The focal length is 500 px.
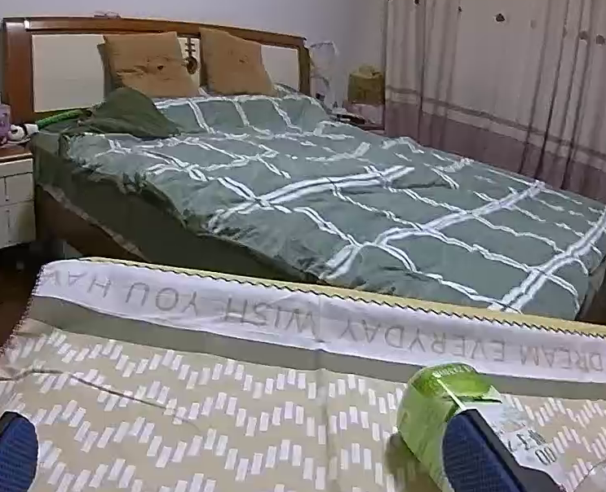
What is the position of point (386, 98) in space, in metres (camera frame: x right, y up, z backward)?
(0.618, 1.067, -3.495)

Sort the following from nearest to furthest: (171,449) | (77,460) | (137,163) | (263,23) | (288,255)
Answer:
(77,460) → (171,449) → (288,255) → (137,163) → (263,23)

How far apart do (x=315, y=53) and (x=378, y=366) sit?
3155mm

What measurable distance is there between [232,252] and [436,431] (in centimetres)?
86.4

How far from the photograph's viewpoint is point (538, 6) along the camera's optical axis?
266.3cm

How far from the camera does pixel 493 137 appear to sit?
9.991 feet

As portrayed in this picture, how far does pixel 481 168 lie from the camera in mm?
2197

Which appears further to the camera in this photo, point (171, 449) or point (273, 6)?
point (273, 6)

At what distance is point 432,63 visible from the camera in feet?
10.559

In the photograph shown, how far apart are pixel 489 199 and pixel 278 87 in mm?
1568

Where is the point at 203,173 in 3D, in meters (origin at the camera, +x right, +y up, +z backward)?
(-0.272, 0.202, -1.363)

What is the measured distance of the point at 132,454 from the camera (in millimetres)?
236

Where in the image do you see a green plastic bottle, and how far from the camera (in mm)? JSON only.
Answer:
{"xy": [443, 406], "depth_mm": 254}

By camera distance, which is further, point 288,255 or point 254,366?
point 288,255

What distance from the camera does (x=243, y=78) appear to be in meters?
2.541

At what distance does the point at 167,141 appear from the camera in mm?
1731

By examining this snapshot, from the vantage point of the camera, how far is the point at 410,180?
1.676 m

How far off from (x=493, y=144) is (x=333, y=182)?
204.5cm
